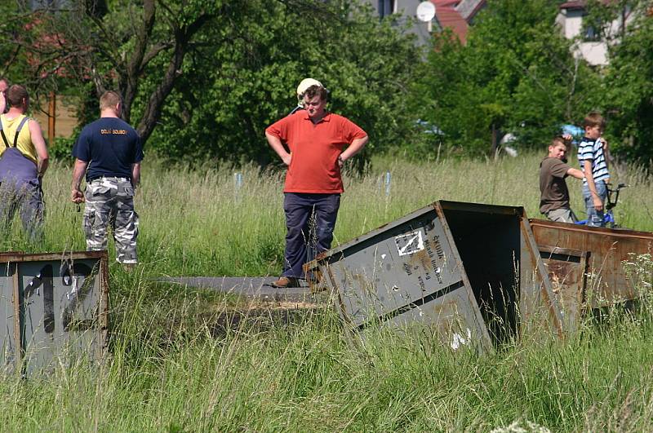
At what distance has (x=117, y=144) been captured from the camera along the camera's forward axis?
16.3 meters

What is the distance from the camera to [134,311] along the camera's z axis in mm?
12013

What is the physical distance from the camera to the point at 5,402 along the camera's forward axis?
8.83 m

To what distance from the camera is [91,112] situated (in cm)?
4657

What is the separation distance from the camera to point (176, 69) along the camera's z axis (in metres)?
35.7

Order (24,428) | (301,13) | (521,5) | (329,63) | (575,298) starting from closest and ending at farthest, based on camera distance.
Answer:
(24,428), (575,298), (301,13), (329,63), (521,5)

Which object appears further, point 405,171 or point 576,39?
point 576,39

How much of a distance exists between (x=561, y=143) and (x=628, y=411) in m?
13.0

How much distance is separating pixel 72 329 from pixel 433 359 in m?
2.03

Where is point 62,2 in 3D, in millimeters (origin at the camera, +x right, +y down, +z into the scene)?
(-5017, -4063, 34894)

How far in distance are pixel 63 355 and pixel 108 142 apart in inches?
261

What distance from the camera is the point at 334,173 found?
16.9 m

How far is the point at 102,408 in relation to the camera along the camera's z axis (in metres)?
8.41

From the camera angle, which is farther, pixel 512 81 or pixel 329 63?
pixel 512 81

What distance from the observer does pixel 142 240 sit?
20.4 metres

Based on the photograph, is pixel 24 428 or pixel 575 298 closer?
pixel 24 428

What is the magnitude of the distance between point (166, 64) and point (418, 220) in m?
31.6

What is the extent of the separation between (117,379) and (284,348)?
146cm

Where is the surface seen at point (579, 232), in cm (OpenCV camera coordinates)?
(188, 12, 1368)

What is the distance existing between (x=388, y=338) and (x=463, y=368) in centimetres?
105

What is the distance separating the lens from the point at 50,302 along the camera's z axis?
10.2 meters

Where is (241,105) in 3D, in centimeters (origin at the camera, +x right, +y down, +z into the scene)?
(-202, -263, 4344)

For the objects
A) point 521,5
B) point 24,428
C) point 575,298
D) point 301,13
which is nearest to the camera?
point 24,428
